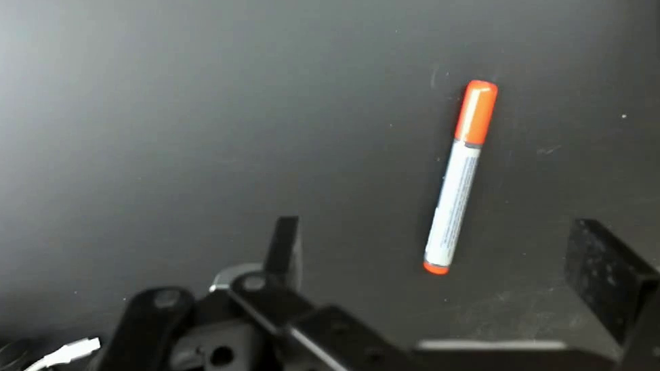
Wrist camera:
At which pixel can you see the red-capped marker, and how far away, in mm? <458, 185>, 315 mm
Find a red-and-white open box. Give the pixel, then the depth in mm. No red-and-white open box in view, so I can't say.
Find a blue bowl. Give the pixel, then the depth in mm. I'd need a view that shows the blue bowl, and this one doesn't.
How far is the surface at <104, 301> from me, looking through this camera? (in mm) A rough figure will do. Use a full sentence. The surface at <104, 301> is at a depth of 359 mm.
